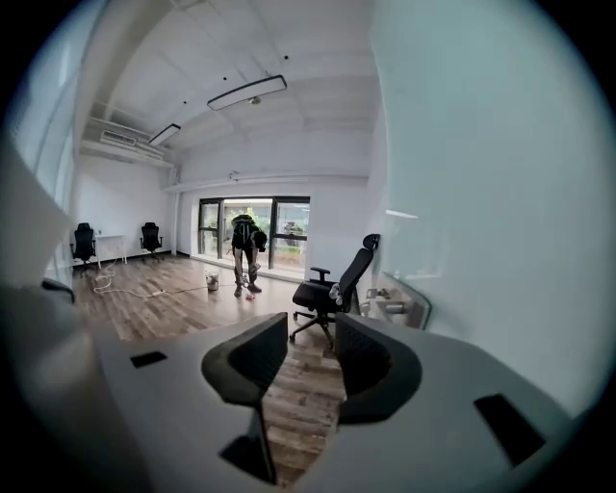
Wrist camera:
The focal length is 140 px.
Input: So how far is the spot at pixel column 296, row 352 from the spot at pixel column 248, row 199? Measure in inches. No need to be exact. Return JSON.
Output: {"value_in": 139}
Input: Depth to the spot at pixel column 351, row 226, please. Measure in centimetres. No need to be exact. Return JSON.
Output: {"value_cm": 268}
